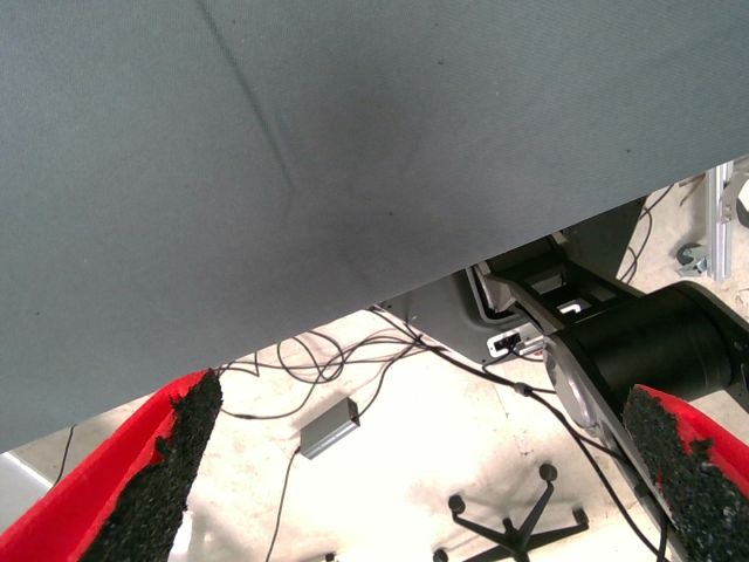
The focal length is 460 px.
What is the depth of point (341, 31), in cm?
16.0
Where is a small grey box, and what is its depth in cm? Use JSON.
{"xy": [339, 420], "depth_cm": 142.5}
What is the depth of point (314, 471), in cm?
161.6
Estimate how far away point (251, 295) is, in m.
0.207
